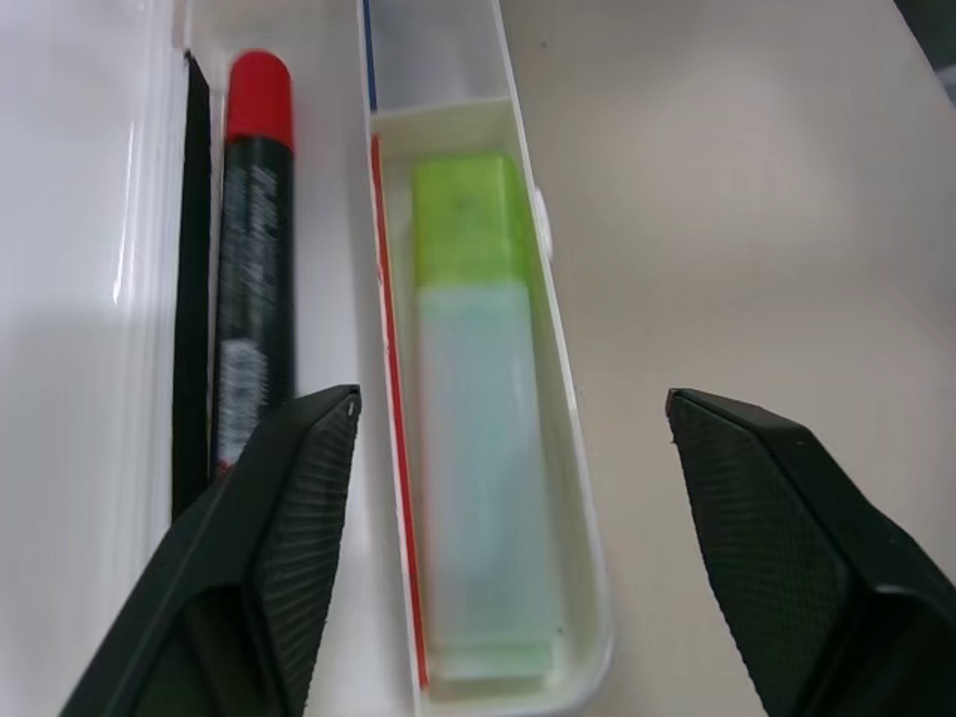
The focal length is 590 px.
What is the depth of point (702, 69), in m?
0.168
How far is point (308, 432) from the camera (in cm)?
7.7
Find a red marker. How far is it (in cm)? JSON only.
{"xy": [250, 286], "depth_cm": 12.7}
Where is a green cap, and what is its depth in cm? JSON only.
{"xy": [472, 224], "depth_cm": 13.2}
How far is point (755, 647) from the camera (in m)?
0.074
